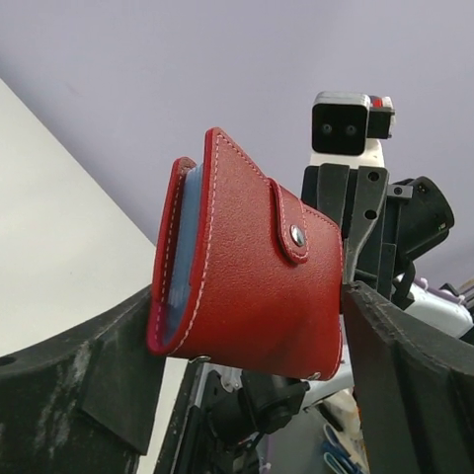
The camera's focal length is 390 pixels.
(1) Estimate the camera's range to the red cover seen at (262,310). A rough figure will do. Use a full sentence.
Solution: Relative to the camera, the red cover seen at (262,310) sits at a depth of 5 inches.
